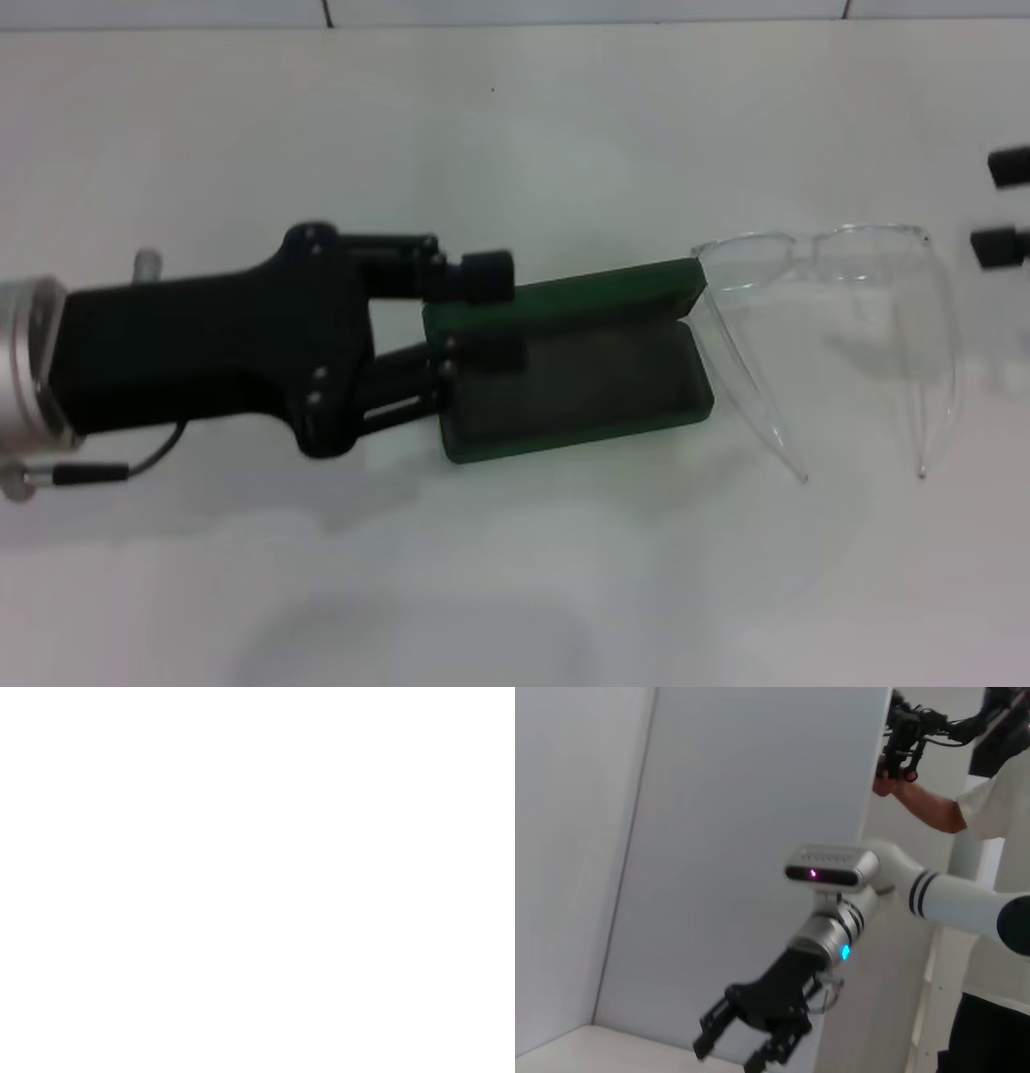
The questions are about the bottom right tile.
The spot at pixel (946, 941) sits 176.3 centimetres from the camera.
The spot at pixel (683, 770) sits 85.1 centimetres from the camera.
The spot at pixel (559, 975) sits 74.1 centimetres from the camera.
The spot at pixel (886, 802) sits 176.8 centimetres from the camera.
